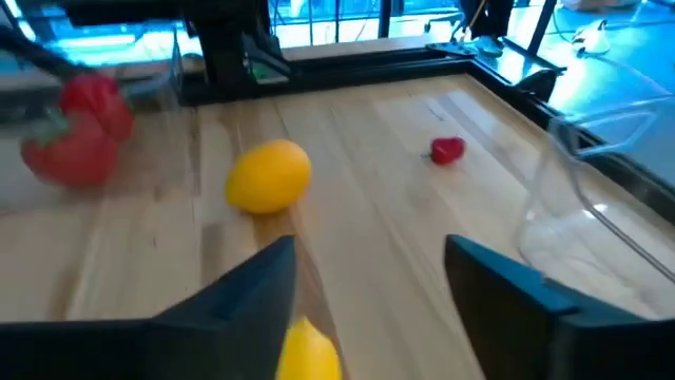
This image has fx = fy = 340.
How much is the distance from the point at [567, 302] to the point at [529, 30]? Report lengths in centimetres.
Around 376.4 centimetres
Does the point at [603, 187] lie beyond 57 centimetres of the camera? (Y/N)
N
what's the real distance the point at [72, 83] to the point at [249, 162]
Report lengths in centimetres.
Around 20.9 centimetres
